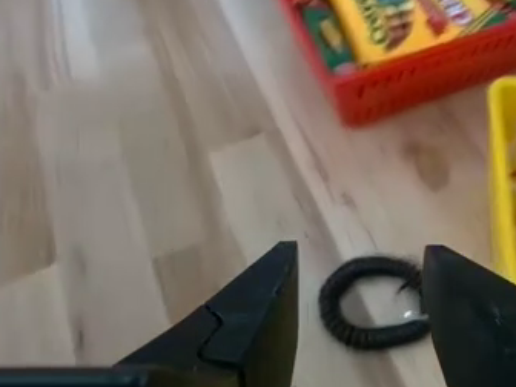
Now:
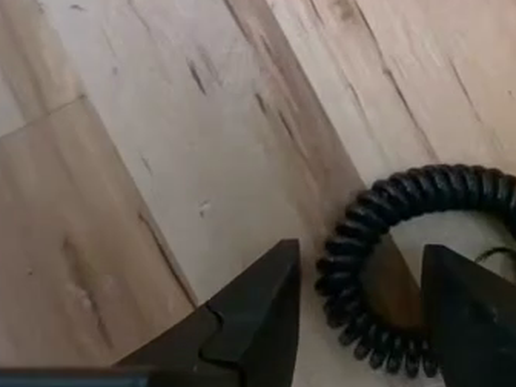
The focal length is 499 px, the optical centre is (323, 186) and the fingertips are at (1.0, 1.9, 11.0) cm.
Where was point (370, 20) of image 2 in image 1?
[357, 205]
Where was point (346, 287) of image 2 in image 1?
[329, 306]
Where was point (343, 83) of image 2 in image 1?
[344, 230]
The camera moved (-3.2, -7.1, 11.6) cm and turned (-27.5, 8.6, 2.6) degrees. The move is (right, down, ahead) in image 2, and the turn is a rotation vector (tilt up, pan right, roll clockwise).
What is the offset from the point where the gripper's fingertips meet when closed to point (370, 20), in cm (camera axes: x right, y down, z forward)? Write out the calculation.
Match in image 1: (357, 205)
Lens distortion: small
With the camera's turn undone = (357, 205) rotated by (27.5, -8.6, -2.6) degrees = (275, -51)
Parallax in x = 275 - 370 = -95 px
Pixels from centre = 275 - 323 = -48 px
Depth = (focal length · move right - pixels from centre · move ahead) / parallax = (499 · (-3.2) - (-48) · 11.6) / (-95) = (-1596.8 - (-556.8)) / (-95) = -1040 / (-95) = 10.9 cm
Right of the camera = (x - centre x) · depth / focal length = (370 - 323) · 10.9 / 499 = 1.0 cm
Down from the camera = (y - centre y) · depth / focal length = (20 - 186) · 10.9 / 499 = -3.6 cm
From the fingertips = (right, down, depth) - fingertips = (1.0, -3.6, 10.9) - (1.0, 1.9, 11.0) = (0.0, -5.5, -0.1) cm
Between the fingers? no
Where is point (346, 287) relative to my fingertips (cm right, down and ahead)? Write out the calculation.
Match in image 1: (329, 306)
Lens distortion: small
With the camera's turn undone = (329, 306) rotated by (27.5, -8.6, -2.6) degrees = (252, 63)
Parallax in y = 63 - 287 = -224 px
Pixels from centre = 63 - 186 = -123 px
Depth = (focal length · move down - pixels from centre · move ahead) / parallax = (499 · (-7.1) - (-123) · 11.6) / (-224) = (-3542.9 - (-1426.8)) / (-224) = -2116.1 / (-224) = 9.4 cm
Right of the camera = (x - centre x) · depth / focal length = (346 - 323) · 9.4 / 499 = 0.4 cm
Down from the camera = (y - centre y) · depth / focal length = (287 - 186) · 9.4 / 499 = 1.9 cm
From the fingertips = (right, down, depth) - fingertips = (0.4, 1.9, 9.4) - (1.0, 1.9, 11.0) = (-0.6, 0.0, -1.6) cm
Between the fingers? yes
